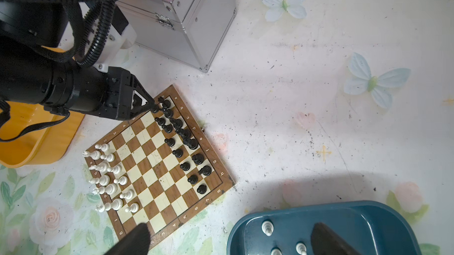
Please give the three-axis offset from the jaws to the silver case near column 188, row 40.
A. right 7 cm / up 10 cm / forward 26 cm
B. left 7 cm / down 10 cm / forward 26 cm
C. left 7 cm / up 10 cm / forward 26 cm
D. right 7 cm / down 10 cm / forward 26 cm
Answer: C.
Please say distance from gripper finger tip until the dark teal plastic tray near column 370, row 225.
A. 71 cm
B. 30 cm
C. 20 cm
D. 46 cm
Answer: B.
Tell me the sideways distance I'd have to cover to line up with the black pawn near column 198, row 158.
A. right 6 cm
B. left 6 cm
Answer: B.
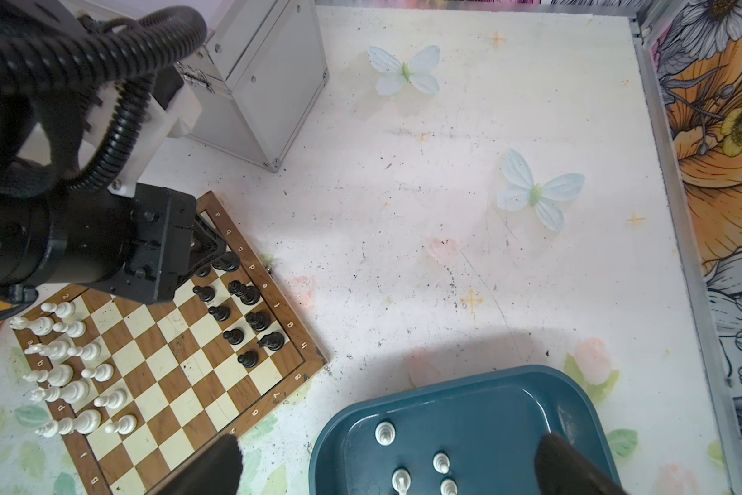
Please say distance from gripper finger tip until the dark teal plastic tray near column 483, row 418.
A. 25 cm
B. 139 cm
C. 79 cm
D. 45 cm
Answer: A.
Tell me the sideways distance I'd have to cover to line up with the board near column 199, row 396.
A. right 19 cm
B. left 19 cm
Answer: B.
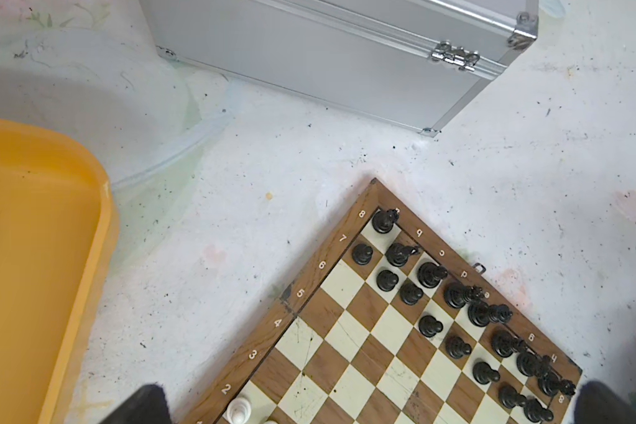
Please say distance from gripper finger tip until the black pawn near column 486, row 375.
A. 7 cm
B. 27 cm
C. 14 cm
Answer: B.
